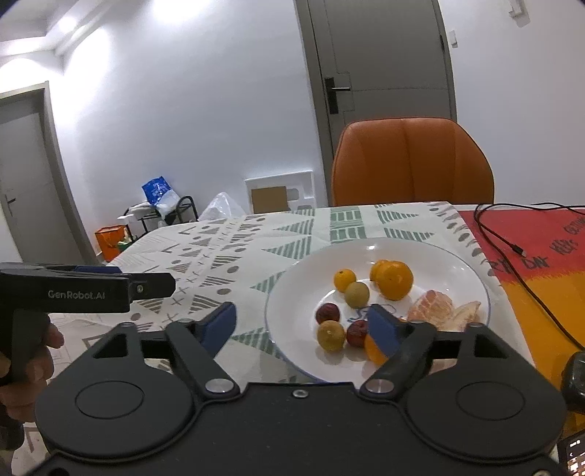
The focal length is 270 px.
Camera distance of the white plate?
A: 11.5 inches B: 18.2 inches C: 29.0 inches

A

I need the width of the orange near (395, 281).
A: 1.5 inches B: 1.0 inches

A

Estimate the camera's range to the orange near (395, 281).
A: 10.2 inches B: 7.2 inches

A

